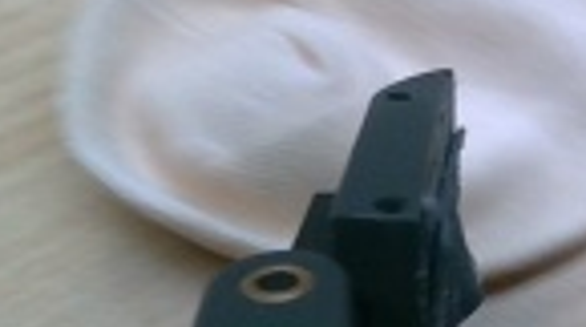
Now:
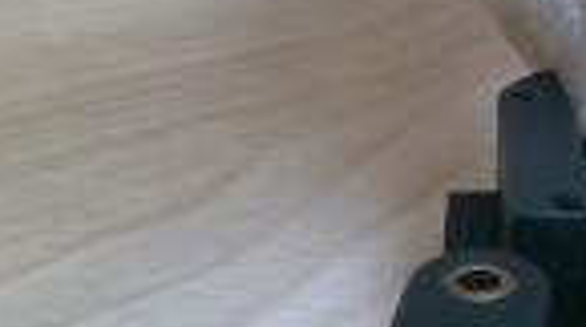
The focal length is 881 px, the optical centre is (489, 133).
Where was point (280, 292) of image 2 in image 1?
out of view
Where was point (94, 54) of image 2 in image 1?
out of view
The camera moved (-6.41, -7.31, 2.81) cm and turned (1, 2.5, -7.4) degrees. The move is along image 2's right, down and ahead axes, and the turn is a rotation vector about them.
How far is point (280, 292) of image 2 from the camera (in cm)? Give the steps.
Same point in image 1: out of view, so can't triangulate
Depth by eye ≈ 12.1 cm
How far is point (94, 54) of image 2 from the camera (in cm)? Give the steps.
Same point in image 1: out of view, so can't triangulate
Depth by eye ≈ 13.2 cm
